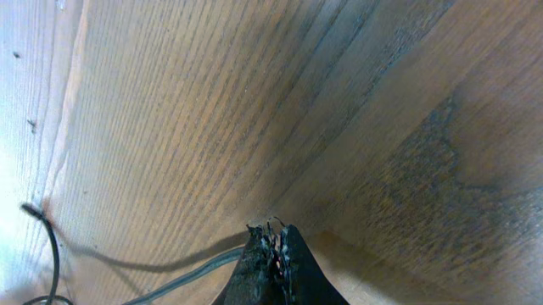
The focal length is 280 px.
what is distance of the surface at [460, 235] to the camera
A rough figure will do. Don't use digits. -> Eight centimetres.
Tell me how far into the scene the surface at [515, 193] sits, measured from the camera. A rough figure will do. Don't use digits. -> Seven centimetres.
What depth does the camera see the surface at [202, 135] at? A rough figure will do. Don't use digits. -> Thirteen centimetres.
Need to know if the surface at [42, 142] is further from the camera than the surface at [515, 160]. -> Yes.
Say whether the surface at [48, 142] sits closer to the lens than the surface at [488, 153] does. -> No.
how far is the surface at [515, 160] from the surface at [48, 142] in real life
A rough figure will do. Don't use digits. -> Thirty-one centimetres.
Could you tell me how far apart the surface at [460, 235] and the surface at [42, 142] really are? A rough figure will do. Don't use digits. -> Thirty-two centimetres.
